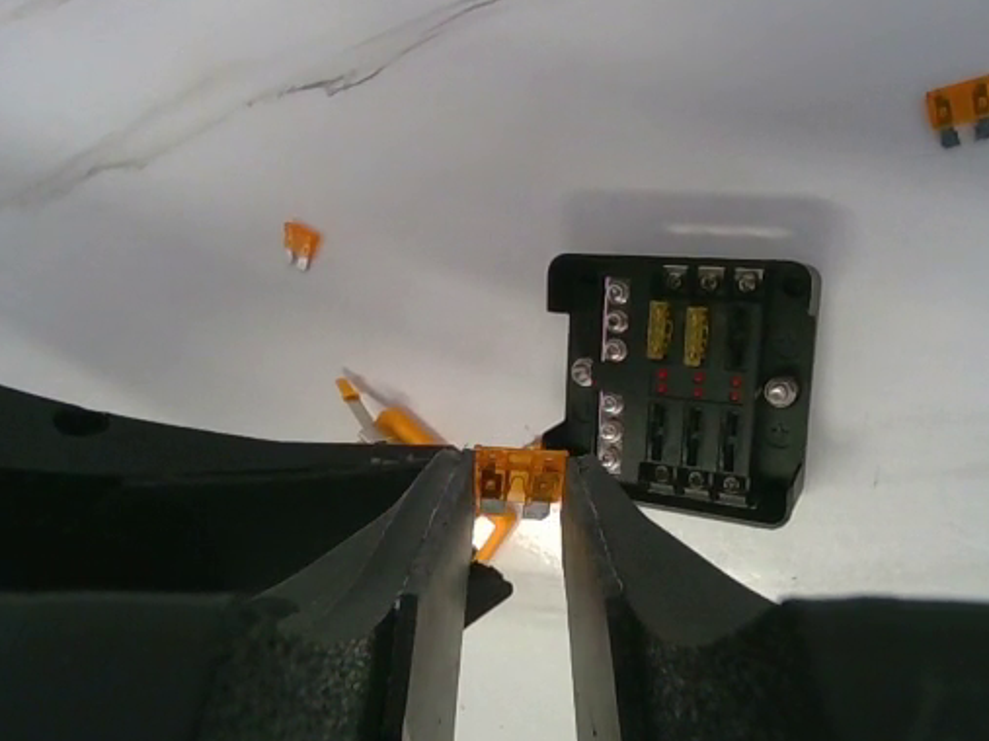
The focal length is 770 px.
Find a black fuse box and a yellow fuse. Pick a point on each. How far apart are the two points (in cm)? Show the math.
Black fuse box: at (689, 357), depth ≈ 25.0 cm
Yellow fuse: at (697, 314), depth ≈ 24.8 cm
Offset in the image plane ≈ 1.4 cm
Depth offset = 25.0 − 24.8 = 0.2 cm
Distance = √(offset in the image plane² + depth offset²) = √(1.4² + 0.2²) = 1.4 cm
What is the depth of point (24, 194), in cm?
45.8
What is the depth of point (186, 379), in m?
0.410
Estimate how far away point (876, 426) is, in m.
0.257
